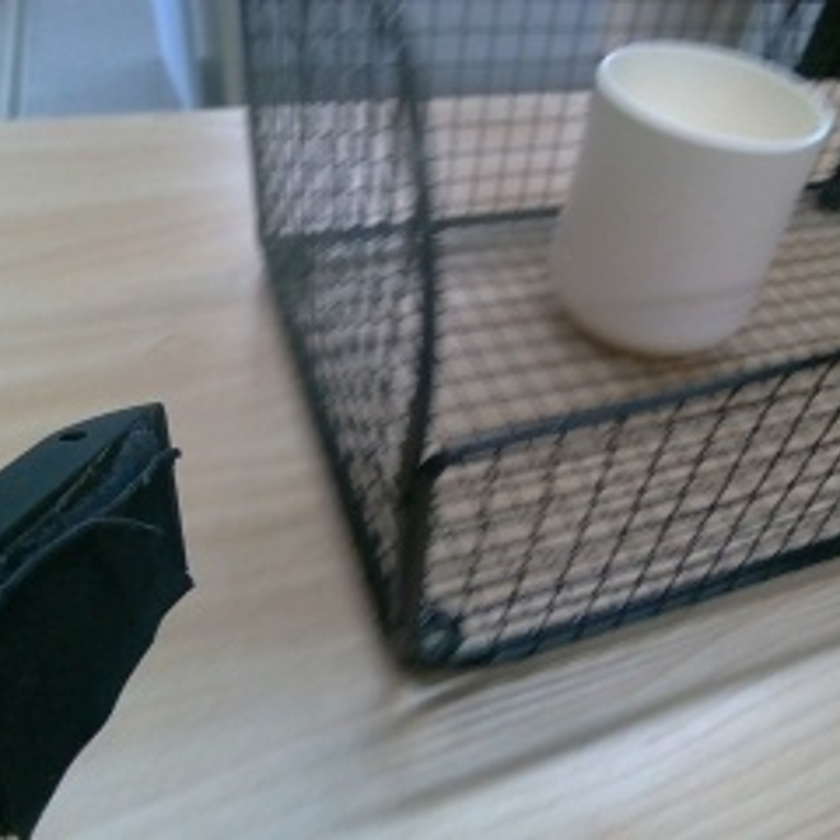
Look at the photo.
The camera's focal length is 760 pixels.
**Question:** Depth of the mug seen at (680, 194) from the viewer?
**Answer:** 24.2cm.

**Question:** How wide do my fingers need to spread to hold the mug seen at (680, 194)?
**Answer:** 7.7cm.

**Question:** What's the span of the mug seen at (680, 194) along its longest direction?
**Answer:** 11.9cm.

